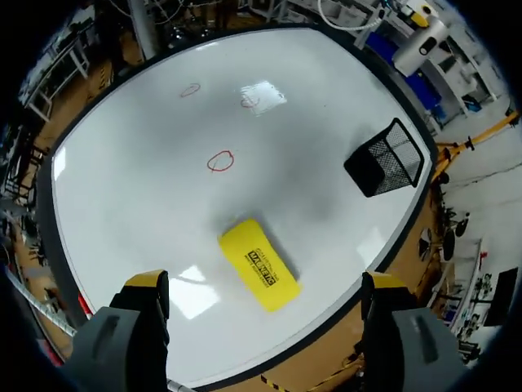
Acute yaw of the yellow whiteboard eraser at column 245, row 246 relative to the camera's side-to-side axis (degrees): 57
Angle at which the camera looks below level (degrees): 76
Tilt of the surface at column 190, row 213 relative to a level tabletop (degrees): 0
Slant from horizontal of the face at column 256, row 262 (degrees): 1
